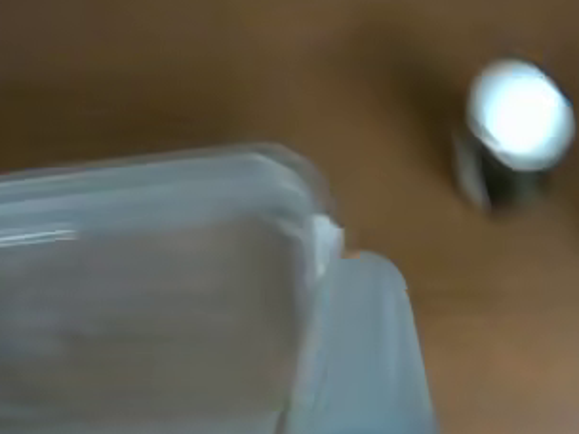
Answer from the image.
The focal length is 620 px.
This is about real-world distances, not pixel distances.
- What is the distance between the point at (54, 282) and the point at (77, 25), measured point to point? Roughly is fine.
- 7 inches
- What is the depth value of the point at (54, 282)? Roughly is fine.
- 15 inches
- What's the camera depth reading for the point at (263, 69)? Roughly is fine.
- 15 inches
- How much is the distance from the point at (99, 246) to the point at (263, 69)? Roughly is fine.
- 6 inches
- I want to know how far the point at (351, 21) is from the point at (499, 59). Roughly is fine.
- 4 inches
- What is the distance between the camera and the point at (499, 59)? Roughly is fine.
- 14 inches
